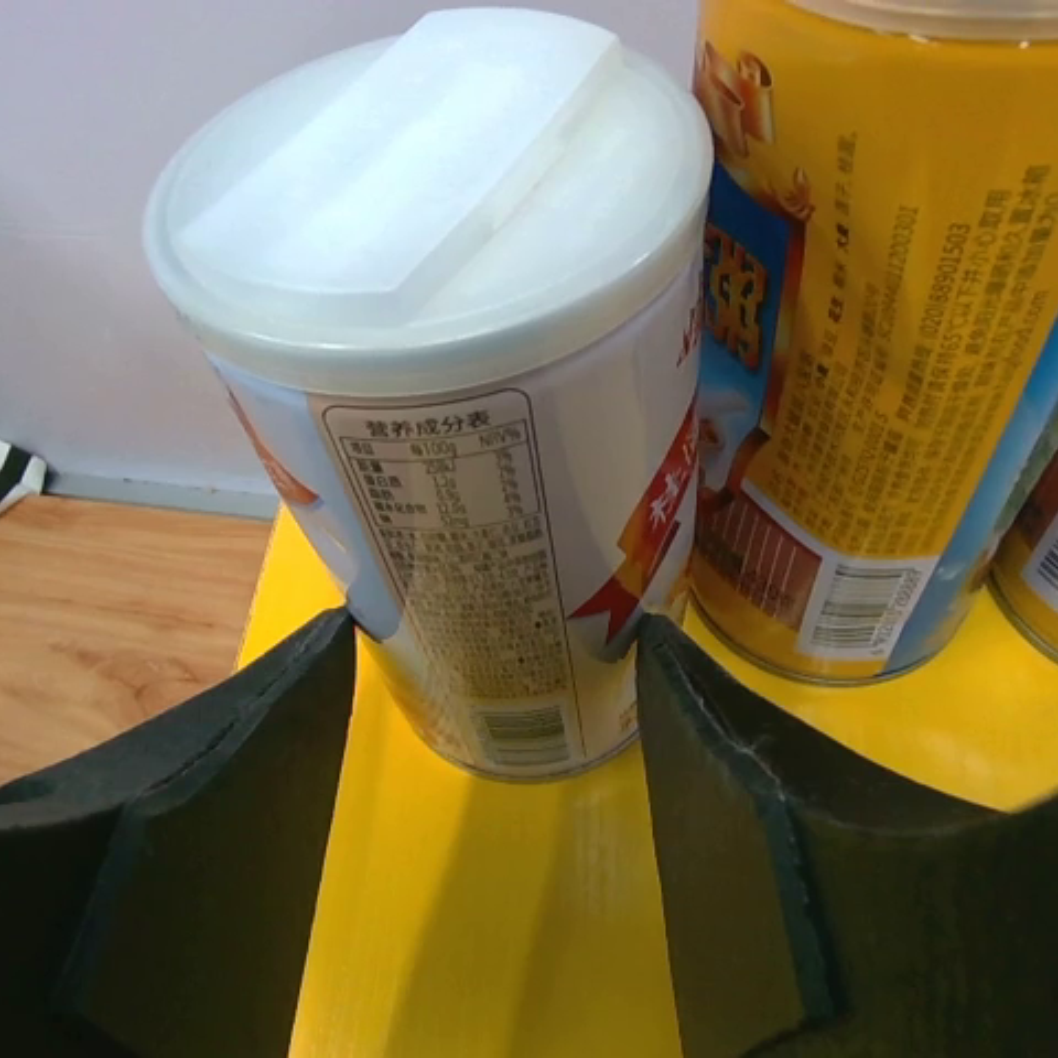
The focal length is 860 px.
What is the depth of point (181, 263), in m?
0.089
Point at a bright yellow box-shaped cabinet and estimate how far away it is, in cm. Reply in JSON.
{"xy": [494, 904], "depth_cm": 16.3}
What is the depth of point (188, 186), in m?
0.098
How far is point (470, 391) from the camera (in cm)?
8.4
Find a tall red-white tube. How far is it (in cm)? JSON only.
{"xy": [494, 554], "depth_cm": 10.8}
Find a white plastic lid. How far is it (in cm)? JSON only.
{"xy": [430, 199], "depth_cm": 9.0}
